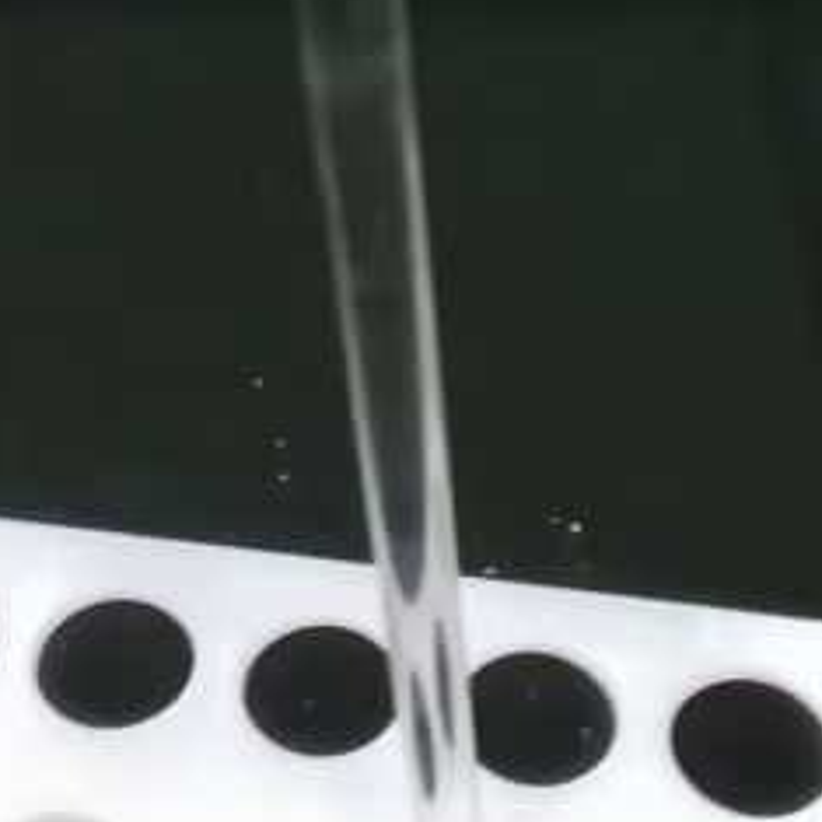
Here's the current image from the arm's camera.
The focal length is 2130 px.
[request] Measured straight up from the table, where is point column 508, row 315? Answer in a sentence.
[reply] Measured up from the table, point column 508, row 315 is at 0 mm.
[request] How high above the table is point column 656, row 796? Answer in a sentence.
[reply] Relative to the table, the height of point column 656, row 796 is 89 mm.
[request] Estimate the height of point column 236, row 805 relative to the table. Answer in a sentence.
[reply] Point column 236, row 805 is 89 mm above the table.
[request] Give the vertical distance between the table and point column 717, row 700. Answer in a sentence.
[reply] Relative to the table, the height of point column 717, row 700 is 82 mm.
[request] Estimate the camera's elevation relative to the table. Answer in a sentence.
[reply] The camera is 334 mm above the table.
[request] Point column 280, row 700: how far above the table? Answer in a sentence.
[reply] Point column 280, row 700 is 77 mm above the table.
